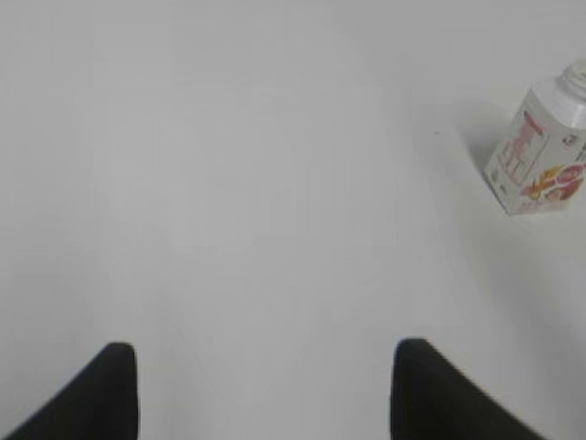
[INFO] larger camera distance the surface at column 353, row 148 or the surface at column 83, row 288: the surface at column 353, row 148
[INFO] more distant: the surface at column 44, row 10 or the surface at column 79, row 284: the surface at column 44, row 10
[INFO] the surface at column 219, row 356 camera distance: 31.7 centimetres
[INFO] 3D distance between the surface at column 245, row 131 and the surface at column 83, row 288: 16.8 centimetres
